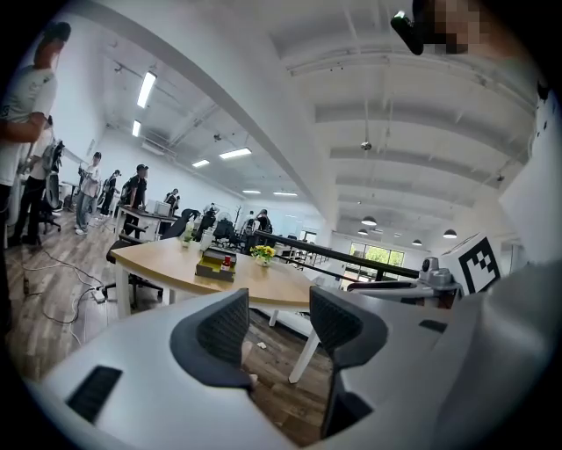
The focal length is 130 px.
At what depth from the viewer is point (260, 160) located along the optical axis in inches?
178.13

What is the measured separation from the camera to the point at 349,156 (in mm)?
3125

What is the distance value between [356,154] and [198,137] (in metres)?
4.96

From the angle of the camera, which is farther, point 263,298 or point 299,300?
point 299,300

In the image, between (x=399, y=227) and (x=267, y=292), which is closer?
(x=267, y=292)

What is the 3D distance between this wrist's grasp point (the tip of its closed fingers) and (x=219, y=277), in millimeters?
575

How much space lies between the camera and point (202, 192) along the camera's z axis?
5.34 meters

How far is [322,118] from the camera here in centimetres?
219.2

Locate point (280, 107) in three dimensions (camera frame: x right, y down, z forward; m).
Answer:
(-0.007, -1.590, 1.451)

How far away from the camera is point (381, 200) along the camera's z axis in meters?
4.70

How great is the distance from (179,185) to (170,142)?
5.657 feet

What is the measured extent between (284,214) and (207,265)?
5.20 meters

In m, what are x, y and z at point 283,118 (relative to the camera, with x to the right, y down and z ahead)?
(0.030, -1.492, 1.559)

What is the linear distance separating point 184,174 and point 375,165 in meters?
6.99

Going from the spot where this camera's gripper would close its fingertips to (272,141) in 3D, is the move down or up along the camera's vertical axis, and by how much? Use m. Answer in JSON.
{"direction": "up", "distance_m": 1.103}

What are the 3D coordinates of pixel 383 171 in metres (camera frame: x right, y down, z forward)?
(3.205, -1.665, 3.389)

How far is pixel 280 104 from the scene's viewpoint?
4.687 feet

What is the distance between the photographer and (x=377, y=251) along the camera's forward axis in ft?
17.07

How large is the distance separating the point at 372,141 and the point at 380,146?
0.875ft

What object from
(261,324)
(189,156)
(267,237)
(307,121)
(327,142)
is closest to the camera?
(261,324)

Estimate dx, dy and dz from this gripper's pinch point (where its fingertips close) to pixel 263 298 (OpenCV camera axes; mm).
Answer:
(-82, 265, 416)

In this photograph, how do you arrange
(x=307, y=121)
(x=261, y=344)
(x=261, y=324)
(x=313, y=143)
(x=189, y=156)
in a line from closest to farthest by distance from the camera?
(x=261, y=344), (x=261, y=324), (x=307, y=121), (x=313, y=143), (x=189, y=156)

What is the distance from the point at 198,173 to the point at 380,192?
7.49 metres

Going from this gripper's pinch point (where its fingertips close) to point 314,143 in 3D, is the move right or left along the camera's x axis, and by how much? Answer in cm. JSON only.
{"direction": "right", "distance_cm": 72.9}

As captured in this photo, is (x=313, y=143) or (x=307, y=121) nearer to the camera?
(x=307, y=121)

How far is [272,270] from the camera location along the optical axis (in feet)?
3.29

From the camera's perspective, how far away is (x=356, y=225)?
5.60 m
